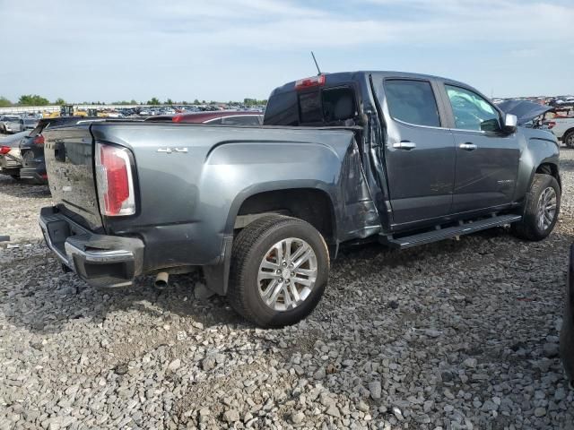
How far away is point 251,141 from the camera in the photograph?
10.6 ft

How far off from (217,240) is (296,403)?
1.11 m

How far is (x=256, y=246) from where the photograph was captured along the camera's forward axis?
127 inches

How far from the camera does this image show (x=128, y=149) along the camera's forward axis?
2.78 m

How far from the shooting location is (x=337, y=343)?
3.30 meters

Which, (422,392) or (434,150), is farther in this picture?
(434,150)

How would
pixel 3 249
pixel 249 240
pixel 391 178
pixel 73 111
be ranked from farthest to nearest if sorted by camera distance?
pixel 73 111, pixel 3 249, pixel 391 178, pixel 249 240

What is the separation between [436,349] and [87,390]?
87.2 inches

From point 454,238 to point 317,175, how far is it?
2.85 meters

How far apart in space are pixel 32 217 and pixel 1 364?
508 centimetres

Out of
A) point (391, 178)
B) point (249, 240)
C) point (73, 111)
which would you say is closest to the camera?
point (249, 240)

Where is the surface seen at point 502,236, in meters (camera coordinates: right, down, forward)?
(2.61, 0.27, 5.79)

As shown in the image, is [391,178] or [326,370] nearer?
[326,370]

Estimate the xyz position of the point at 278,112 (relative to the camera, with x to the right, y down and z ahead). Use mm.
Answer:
(-90, -1086, 5059)

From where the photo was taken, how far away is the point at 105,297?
411 cm

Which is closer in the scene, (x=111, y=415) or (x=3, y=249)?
(x=111, y=415)

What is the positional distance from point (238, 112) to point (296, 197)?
5.57 meters

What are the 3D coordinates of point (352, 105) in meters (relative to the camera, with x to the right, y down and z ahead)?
(0.58, -0.96, 4.18)

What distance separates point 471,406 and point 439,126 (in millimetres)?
2728

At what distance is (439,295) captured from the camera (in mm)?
4078

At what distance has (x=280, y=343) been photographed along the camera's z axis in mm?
3289

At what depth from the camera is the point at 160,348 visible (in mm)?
3291

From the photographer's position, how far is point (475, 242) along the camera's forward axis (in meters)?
5.59
